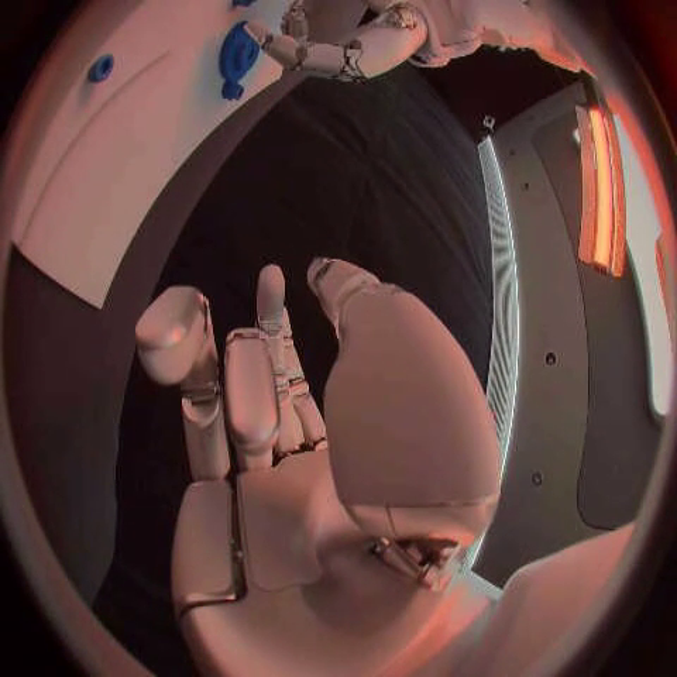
Do you think point [178, 246] or point [260, 195] is closer to the camera?
Pretty sure it's point [178, 246].
please estimate depth for point [229, 234]
No need to be exact.
Maybe 23 centimetres.
distance camera point [288, 172]
No need to be exact.
Roughly 26 centimetres from the viewpoint.
I want to know how far point [188, 212] is from the camera. No need to be exact.
About 20 centimetres from the camera.
